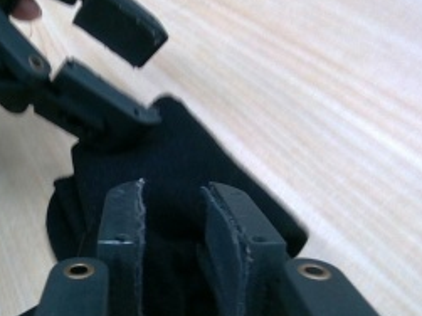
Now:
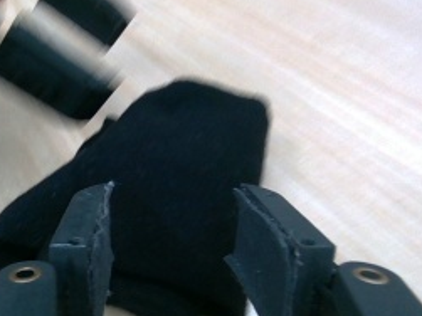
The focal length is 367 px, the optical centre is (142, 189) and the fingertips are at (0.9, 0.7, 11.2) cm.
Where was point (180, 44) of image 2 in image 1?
[199, 59]
